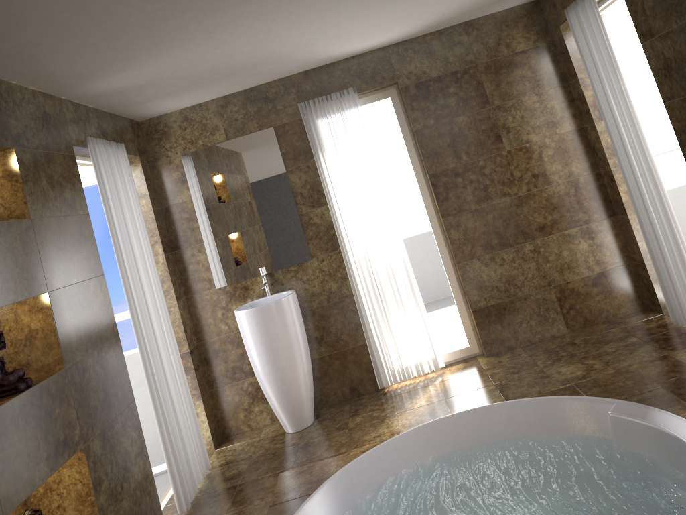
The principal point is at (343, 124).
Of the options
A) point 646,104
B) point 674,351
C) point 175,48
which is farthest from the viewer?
point 646,104

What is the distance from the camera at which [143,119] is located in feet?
15.1

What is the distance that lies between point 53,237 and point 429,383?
9.03ft

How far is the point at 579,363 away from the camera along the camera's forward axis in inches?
146

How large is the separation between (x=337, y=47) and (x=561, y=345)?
2.66 metres

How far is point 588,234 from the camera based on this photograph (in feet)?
14.4

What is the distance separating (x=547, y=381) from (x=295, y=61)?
2697mm

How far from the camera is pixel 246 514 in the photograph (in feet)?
10.1

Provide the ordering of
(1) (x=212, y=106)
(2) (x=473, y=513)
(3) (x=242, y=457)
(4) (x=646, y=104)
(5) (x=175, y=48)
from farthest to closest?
(1) (x=212, y=106) > (4) (x=646, y=104) > (3) (x=242, y=457) > (5) (x=175, y=48) > (2) (x=473, y=513)

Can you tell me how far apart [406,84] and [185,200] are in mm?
1961

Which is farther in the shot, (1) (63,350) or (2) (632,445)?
(1) (63,350)

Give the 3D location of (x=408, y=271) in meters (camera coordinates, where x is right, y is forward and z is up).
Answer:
(0.49, 4.37, -1.11)

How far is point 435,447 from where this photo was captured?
2.93 meters

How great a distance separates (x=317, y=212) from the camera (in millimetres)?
4498

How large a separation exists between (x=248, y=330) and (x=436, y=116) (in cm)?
211

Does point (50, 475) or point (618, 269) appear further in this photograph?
point (618, 269)

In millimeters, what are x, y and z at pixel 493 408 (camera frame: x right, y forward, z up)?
(774, 2979, -1459)

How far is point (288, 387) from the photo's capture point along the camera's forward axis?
3.97m

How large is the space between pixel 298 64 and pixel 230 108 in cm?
70

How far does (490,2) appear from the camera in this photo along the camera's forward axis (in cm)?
427

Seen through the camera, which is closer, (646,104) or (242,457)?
(242,457)

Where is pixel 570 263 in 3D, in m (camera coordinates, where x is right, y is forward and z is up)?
(1.72, 4.38, -1.05)

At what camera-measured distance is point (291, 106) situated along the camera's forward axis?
4601 mm
